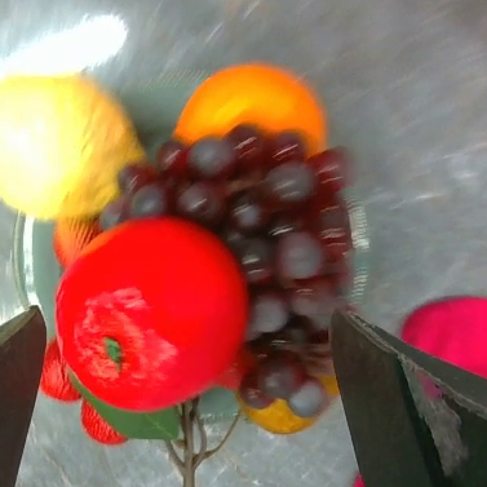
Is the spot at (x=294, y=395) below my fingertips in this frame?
yes
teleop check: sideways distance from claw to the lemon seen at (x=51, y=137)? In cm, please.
left by 6.3 cm
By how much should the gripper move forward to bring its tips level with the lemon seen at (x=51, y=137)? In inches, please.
4.3 in
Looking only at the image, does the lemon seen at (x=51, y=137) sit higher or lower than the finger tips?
higher
